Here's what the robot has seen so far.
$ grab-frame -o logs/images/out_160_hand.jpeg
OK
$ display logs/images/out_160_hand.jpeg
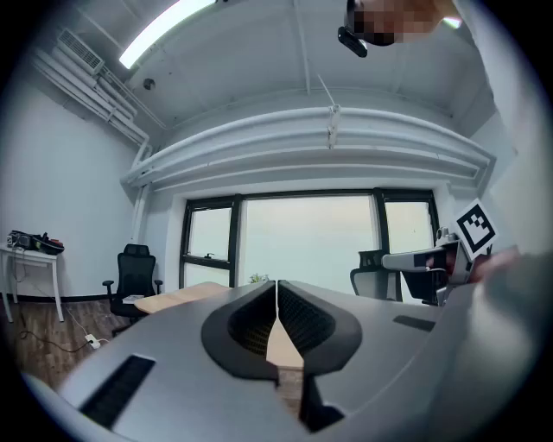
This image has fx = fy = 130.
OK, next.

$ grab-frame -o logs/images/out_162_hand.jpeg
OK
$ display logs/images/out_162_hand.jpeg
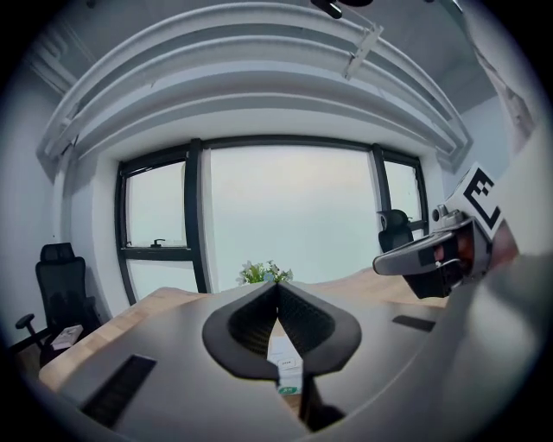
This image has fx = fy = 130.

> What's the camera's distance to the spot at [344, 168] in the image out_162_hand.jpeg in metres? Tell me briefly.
About 1.07 m from the camera.
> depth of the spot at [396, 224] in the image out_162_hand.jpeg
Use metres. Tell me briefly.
0.77 m.
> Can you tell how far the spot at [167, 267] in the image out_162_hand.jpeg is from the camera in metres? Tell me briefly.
Somewhere near 0.89 m.
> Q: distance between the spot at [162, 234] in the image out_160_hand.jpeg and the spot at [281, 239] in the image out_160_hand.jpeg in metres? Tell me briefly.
Somewhere around 1.68 m.
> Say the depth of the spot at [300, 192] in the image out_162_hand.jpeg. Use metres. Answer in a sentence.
It's roughly 1.02 m from the lens.
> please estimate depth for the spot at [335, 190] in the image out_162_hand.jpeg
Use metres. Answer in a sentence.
I'd say 1.06 m.
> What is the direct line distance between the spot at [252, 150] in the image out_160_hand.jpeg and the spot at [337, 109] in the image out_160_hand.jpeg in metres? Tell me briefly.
Close to 0.75 m.
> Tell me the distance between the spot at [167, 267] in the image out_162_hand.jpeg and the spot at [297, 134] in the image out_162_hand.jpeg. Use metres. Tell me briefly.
Looks like 1.59 m.
